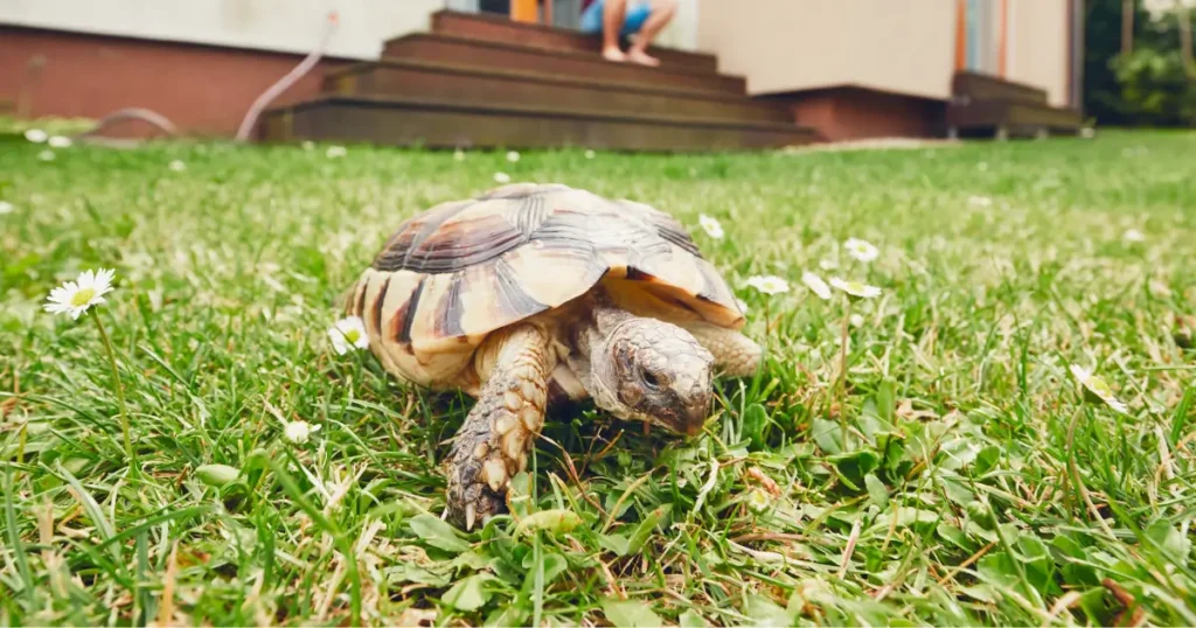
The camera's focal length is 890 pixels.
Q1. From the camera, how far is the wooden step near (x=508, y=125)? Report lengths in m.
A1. 4.952

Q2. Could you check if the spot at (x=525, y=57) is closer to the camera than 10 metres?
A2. Yes

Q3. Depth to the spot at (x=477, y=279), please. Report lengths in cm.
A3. 101.5

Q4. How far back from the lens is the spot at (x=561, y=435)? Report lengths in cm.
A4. 99.2

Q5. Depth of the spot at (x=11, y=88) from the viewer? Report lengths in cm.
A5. 430.8

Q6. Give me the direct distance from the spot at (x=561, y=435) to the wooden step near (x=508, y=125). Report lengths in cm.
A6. 415.8

